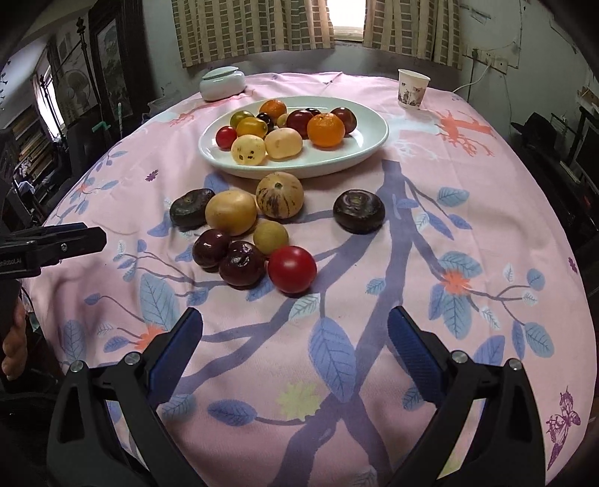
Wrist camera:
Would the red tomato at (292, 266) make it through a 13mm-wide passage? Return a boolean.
false
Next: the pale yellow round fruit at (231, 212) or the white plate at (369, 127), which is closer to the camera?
pale yellow round fruit
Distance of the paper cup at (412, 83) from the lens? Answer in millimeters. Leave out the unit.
345
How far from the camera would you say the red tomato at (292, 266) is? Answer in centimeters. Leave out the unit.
14.6
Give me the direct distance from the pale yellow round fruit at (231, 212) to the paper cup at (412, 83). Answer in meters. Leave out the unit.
0.455
